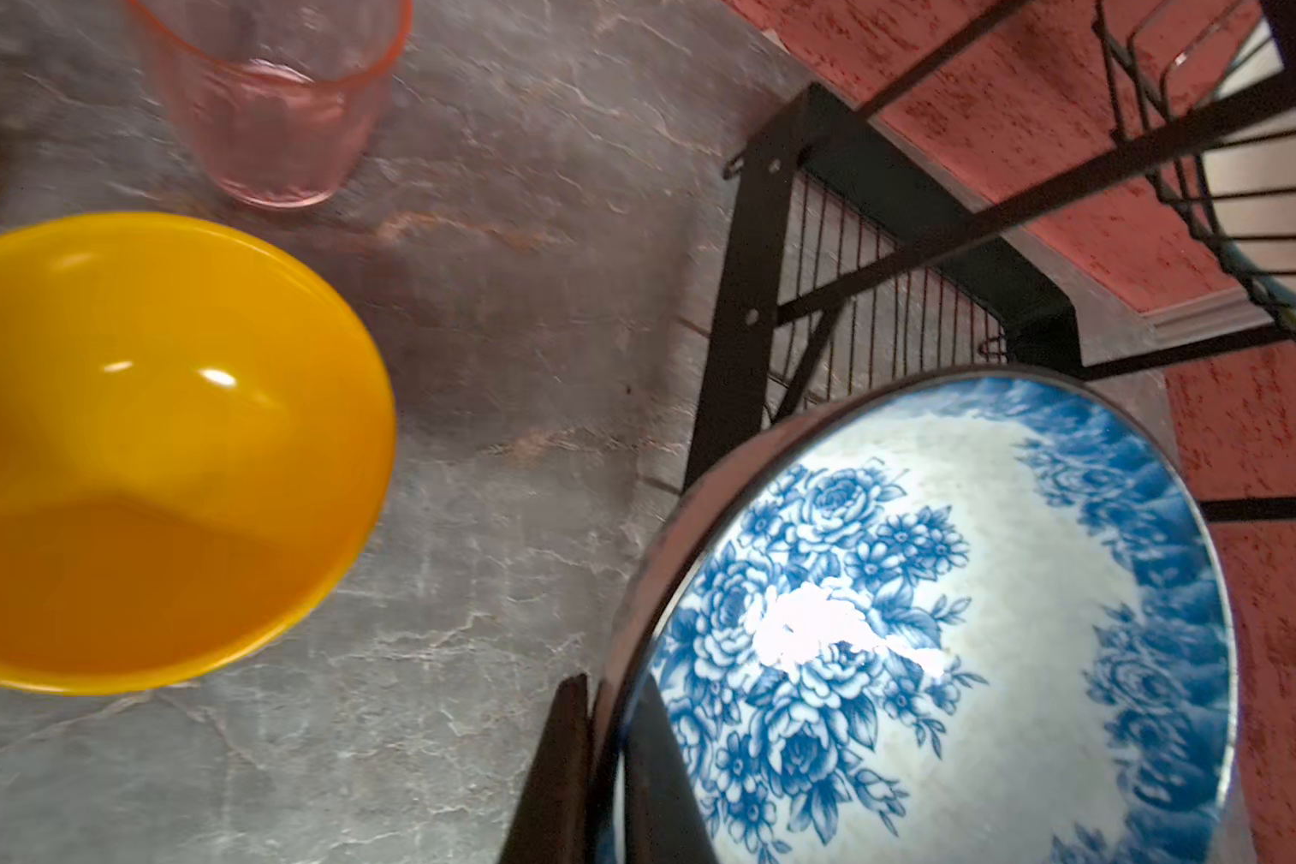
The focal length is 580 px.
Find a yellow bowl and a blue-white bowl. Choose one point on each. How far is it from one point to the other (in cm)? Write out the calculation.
Yellow bowl: pixel (106, 433), depth: about 17.3 cm
Blue-white bowl: pixel (939, 665), depth: about 13.5 cm
Gap across the image: about 23.2 cm
Depth gap = 17.3 - 13.5 = 3.8 cm
Distance = sqrt(gap across the image^2 + depth gap^2) = sqrt(23.2^2 + 3.8^2) = 23.5 cm
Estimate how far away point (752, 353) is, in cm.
27.0
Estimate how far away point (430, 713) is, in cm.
22.5
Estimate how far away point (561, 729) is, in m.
0.080
